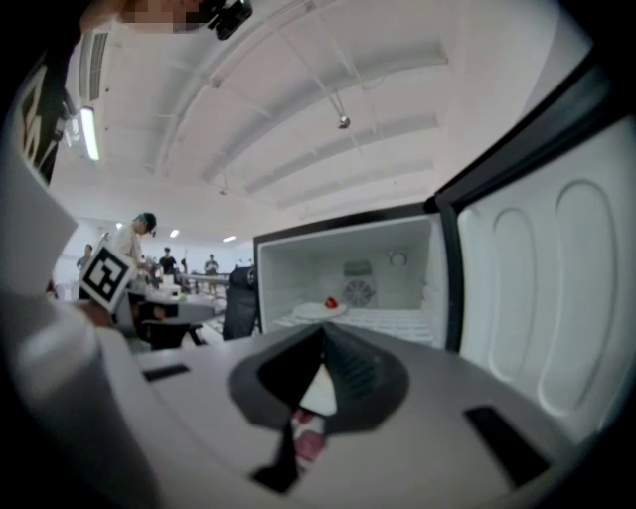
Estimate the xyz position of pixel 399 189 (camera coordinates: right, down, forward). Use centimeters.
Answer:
(203.5, -159.0, 344.7)

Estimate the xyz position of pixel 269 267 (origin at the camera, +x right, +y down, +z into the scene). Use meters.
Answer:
(-0.131, 0.043, 0.369)

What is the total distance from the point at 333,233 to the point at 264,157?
11.960 feet

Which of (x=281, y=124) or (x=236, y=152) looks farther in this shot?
(x=236, y=152)

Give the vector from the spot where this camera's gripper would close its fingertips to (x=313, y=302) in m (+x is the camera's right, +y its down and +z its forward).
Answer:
(-0.018, 0.121, 0.379)

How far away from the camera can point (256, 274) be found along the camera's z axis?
1.163ft

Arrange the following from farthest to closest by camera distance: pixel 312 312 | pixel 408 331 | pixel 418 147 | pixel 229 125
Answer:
pixel 418 147
pixel 229 125
pixel 312 312
pixel 408 331

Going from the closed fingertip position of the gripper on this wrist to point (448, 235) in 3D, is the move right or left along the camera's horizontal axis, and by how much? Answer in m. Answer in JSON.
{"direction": "right", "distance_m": 0.153}

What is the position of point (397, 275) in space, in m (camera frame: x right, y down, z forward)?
(0.211, 0.069, 0.387)

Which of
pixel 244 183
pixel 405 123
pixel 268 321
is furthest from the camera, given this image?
pixel 244 183

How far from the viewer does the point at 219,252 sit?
13.338ft

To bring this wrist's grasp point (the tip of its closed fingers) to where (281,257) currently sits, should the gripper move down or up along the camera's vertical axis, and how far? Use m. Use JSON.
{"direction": "up", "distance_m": 0.034}

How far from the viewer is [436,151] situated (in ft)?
7.953

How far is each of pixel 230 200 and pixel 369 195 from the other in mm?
3978

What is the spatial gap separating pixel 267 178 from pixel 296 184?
2.618ft

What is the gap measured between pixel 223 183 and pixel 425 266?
468.8 cm

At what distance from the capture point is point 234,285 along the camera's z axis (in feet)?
3.612

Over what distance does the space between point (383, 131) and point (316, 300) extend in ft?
11.293

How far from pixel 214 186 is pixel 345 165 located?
3.552 metres

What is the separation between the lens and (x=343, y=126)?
1644 mm

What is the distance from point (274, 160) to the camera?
3.102m

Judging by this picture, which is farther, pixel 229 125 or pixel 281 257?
pixel 229 125

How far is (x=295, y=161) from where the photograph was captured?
3.213m

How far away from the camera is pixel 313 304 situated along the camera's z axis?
46.4cm

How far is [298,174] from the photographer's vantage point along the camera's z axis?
3524mm

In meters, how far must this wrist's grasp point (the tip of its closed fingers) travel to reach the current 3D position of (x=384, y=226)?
0.185

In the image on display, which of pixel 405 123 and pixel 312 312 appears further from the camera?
pixel 405 123
